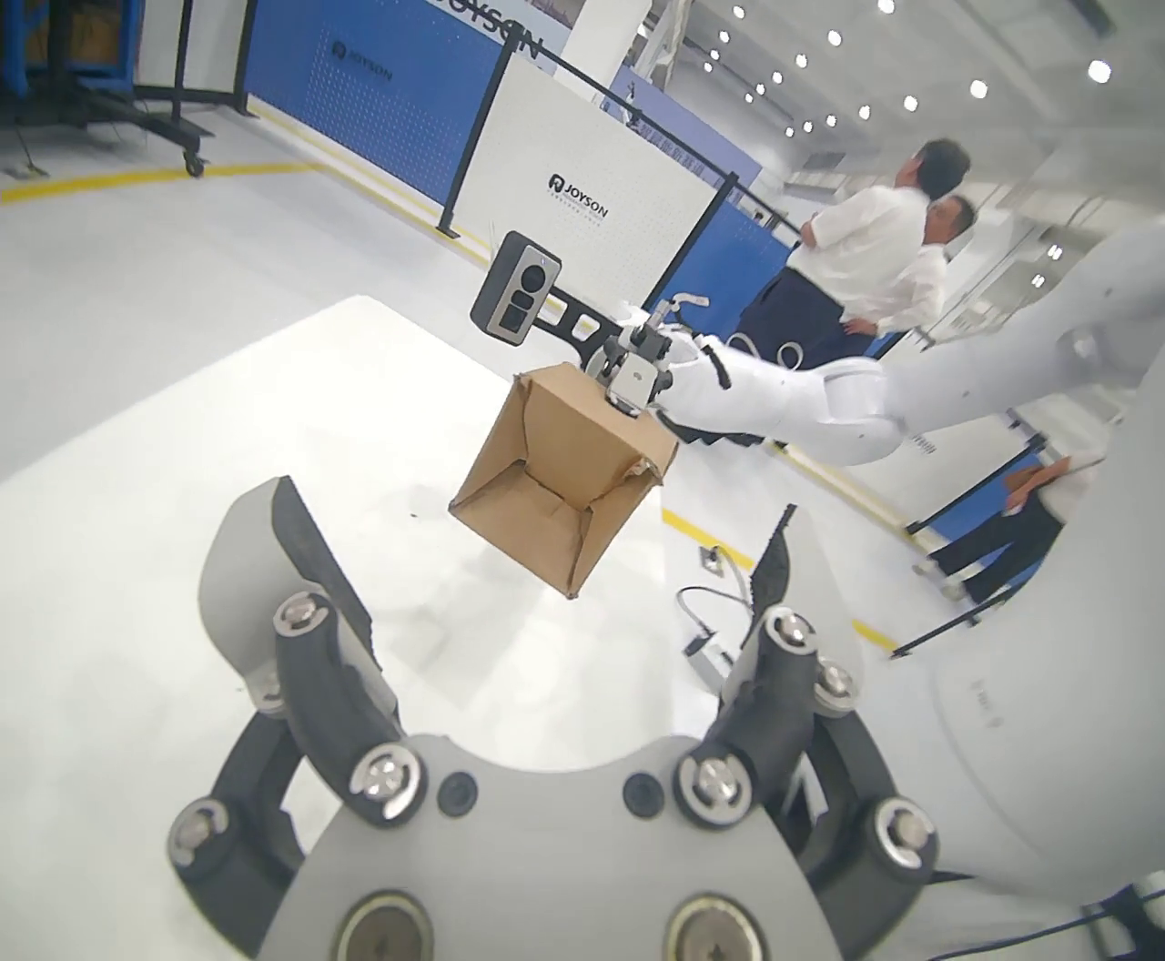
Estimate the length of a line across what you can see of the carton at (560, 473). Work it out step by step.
Actual size ≈ 7.4 cm
Edges: (493, 425), (627, 521)
Size in the image = √((627 − 493)² + (521 − 425)²) = 165 px
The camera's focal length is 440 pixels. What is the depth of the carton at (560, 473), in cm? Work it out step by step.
Distance from the camera = focal length × actual size / size in the image = 440 × 7.4 / 165 = 19.7 cm
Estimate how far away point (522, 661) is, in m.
0.407
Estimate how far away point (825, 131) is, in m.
5.054
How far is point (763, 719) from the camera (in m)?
0.063
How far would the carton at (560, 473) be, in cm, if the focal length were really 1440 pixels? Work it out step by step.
Distance from the camera = focal length × actual size / size in the image = 1440 × 7.4 / 165 = 64.6 cm
